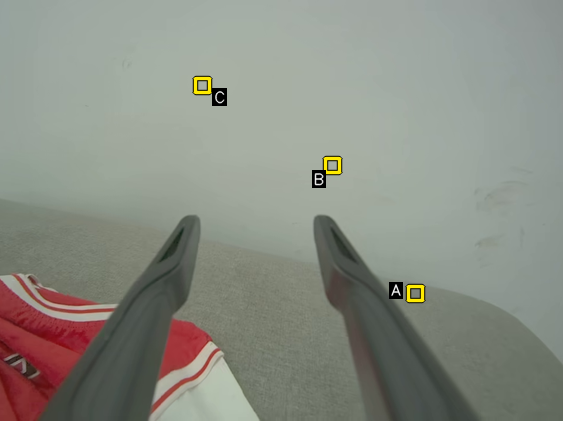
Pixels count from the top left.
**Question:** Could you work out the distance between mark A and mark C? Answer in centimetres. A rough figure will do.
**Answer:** Best guess: 51cm.

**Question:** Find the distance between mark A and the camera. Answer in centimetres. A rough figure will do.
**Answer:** Maybe 43cm.

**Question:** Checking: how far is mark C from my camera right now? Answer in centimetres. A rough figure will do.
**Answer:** It's 54cm away.

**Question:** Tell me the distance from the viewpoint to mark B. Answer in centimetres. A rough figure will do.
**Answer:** The depth is 57cm.

